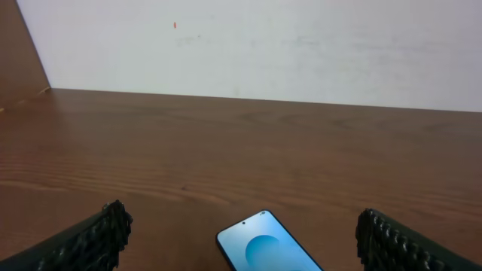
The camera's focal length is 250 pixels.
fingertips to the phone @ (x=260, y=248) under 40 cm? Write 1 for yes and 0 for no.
1
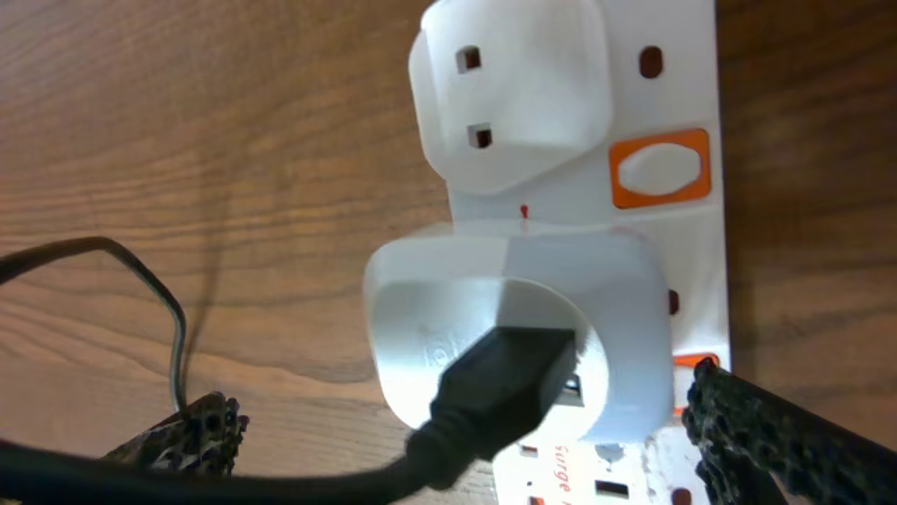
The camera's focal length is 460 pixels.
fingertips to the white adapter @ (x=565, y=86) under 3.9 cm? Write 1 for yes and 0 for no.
0
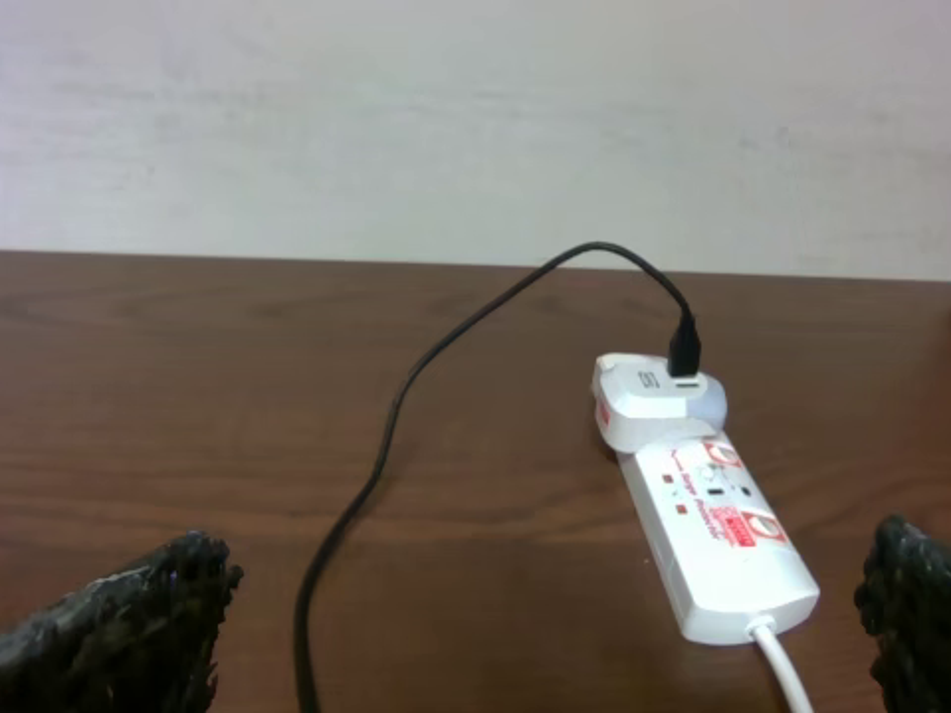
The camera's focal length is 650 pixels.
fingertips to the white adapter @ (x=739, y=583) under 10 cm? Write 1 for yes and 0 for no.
0
